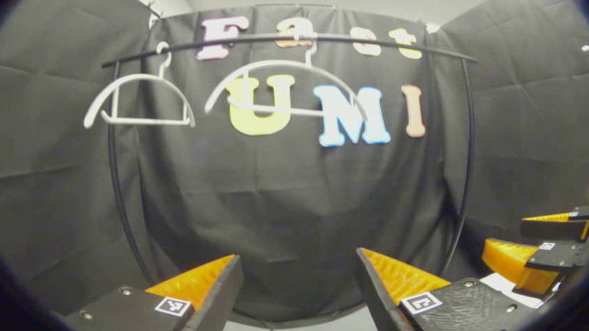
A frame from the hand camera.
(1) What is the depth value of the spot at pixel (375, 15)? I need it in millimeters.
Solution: 898
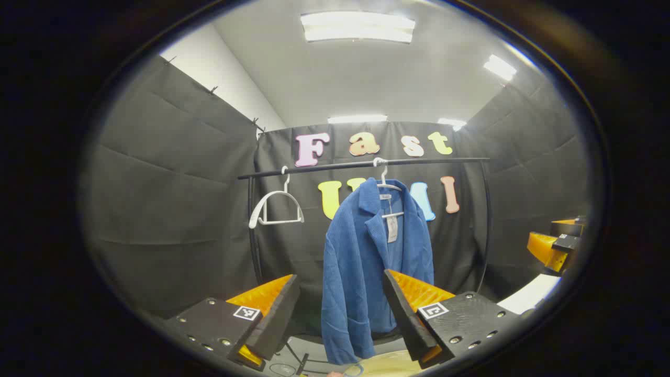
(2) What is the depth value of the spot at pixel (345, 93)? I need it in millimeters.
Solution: 2182
